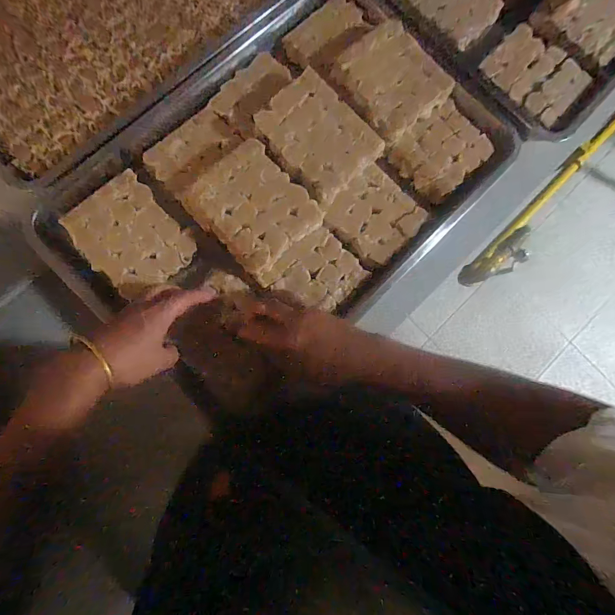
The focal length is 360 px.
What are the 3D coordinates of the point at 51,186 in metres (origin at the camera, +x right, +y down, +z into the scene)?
(-0.330, -0.155, 0.452)

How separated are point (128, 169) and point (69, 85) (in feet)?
0.452

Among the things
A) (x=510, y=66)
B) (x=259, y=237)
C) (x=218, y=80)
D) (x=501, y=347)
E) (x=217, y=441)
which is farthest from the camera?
(x=501, y=347)

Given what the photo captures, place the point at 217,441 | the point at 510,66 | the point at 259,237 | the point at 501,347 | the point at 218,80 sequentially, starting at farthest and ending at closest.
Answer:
the point at 501,347 → the point at 510,66 → the point at 218,80 → the point at 259,237 → the point at 217,441

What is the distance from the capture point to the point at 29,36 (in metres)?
0.468

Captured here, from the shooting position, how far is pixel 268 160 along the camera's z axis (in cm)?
46.7

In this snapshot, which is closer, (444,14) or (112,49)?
(112,49)

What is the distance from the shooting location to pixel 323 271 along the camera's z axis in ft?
1.606

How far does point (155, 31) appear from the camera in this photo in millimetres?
497

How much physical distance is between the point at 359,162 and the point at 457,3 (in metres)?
0.335

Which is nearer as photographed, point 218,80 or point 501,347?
point 218,80

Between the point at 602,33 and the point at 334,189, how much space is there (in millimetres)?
505

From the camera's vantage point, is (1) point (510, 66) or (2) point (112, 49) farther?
(1) point (510, 66)

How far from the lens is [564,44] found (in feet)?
1.912

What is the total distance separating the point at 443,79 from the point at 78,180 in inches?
19.97

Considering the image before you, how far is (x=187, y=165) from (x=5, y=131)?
226 mm

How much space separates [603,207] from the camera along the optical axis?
1609 mm

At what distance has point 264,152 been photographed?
1.531 feet

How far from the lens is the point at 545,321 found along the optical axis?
5.045 ft

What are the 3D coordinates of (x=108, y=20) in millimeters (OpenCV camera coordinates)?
(-275, -394, 489)

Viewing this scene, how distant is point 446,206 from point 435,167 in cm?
5.7

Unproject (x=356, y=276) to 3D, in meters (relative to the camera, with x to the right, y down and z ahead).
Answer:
(0.065, -0.042, 0.493)

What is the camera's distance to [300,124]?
478 millimetres
